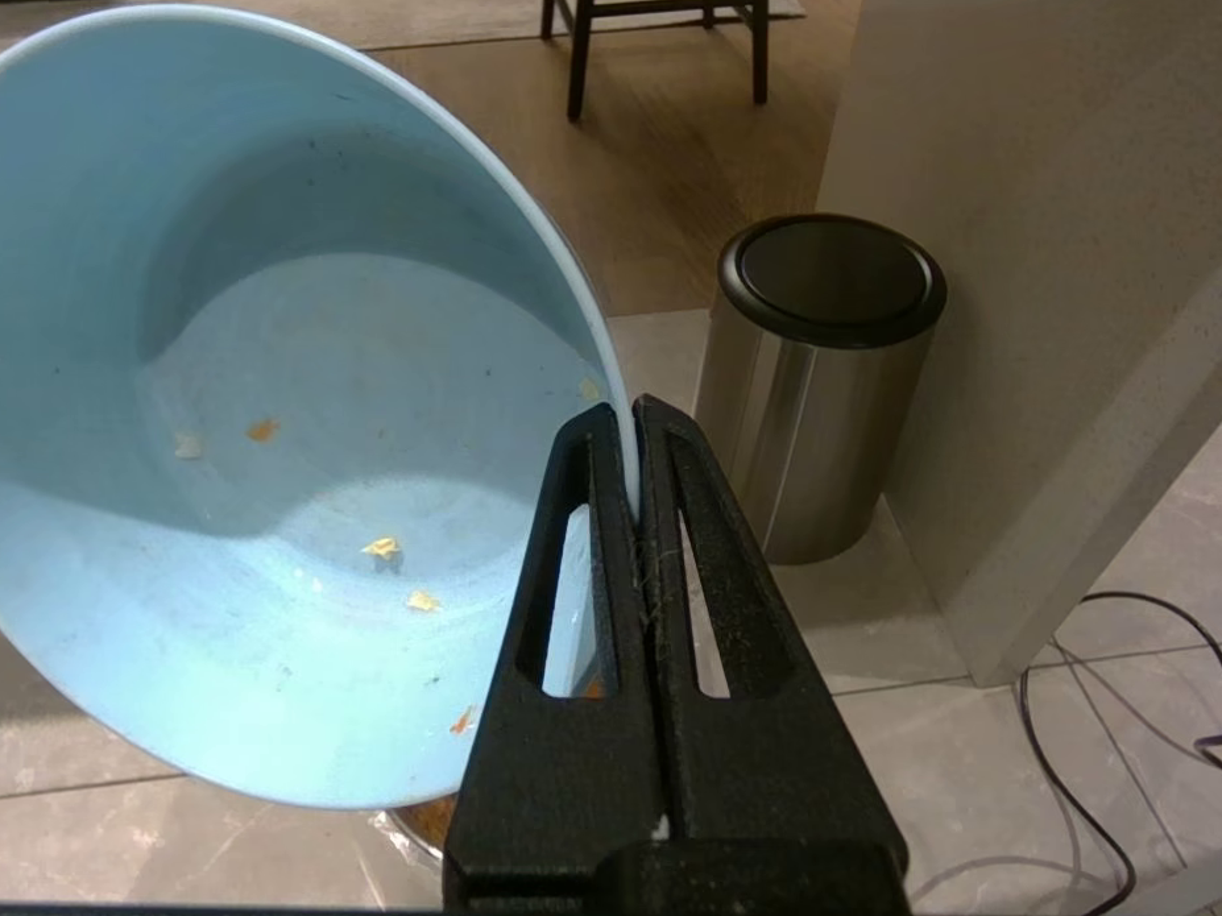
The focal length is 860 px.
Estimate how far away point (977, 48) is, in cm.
72.2
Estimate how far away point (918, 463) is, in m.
0.89
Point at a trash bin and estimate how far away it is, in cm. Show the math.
Location: (833, 286)
Edges: (705, 353), (903, 420)
Apparent span = √((903 − 705)² + (420 − 353)²) = 209 px
Actual span ≈ 19.4 cm
Depth = focal length × actual span / apparent span = 860 × 19.4 / 209 = 79.8 cm
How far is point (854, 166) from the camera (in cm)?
97.1
